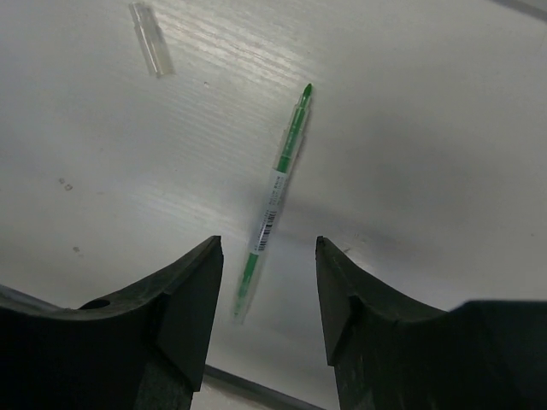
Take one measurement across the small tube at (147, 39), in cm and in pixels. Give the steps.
Real span: about 1.3 cm
Endpoints: (139, 42), (163, 35)
Span in the image = sqrt((163 - 139)^2 + (42 - 35)^2) = 25 px
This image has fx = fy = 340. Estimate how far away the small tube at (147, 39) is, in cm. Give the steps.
Depth = focal length * real span / span in the image = 340 * 1.3 / 25 = 17.7 cm
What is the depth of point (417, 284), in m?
0.189
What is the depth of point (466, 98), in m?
0.161
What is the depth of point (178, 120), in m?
0.175
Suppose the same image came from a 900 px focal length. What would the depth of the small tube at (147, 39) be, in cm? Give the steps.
Depth = focal length * real span / span in the image = 900 * 1.3 / 25 = 46.8 cm
